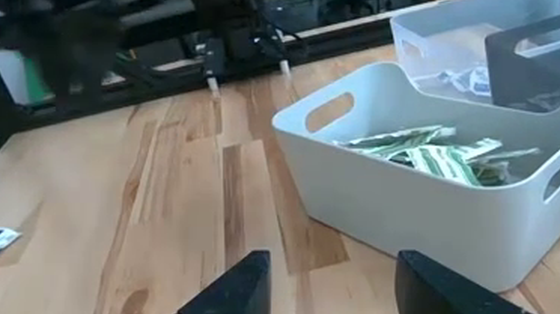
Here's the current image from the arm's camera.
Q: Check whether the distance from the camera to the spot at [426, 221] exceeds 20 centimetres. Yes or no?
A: yes
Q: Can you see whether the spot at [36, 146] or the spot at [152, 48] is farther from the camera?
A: the spot at [152, 48]
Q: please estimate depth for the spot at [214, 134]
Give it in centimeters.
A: 58.7 centimetres
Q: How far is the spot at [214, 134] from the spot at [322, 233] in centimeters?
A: 25.7 centimetres
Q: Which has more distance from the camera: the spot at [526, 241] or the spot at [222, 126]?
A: the spot at [222, 126]
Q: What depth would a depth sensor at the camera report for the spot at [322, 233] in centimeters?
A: 37.1 centimetres
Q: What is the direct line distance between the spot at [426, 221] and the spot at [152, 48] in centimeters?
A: 92.6 centimetres
